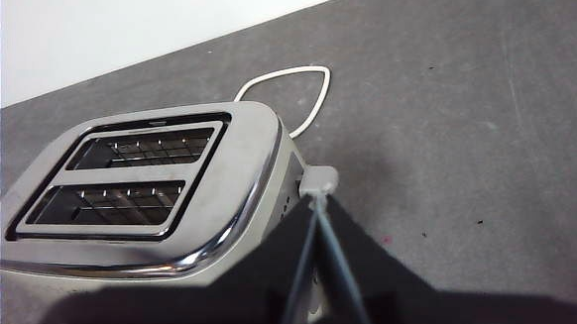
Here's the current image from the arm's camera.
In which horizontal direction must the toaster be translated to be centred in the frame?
right
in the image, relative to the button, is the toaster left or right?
left
